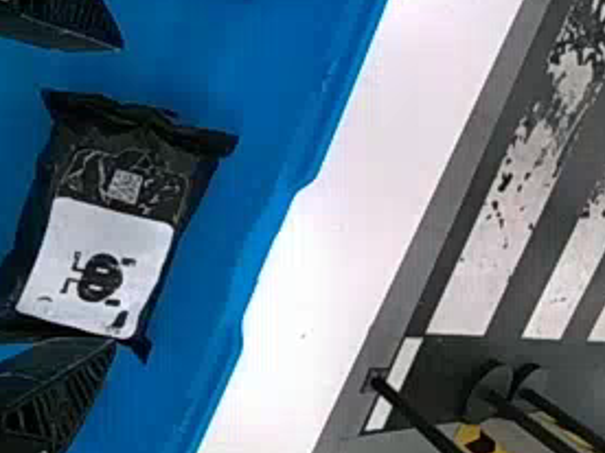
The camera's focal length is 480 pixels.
Across, is the white label at (104, 250) bigger than 3cm? True or false? -> True
Estimate how far from the lens the white label at (104, 250) is. Give it in cm. No need to be exact. -> The depth is 22cm.
